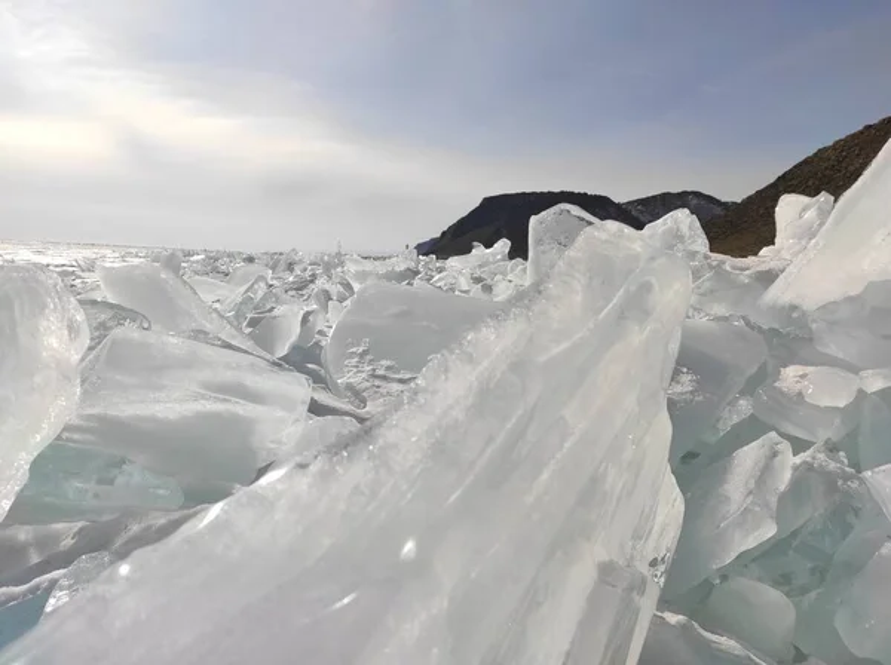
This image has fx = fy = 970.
What's the z-distance of the white ice chunk at x=184, y=405 from the camera? Report lengths in feet. Answer: 8.8 feet.
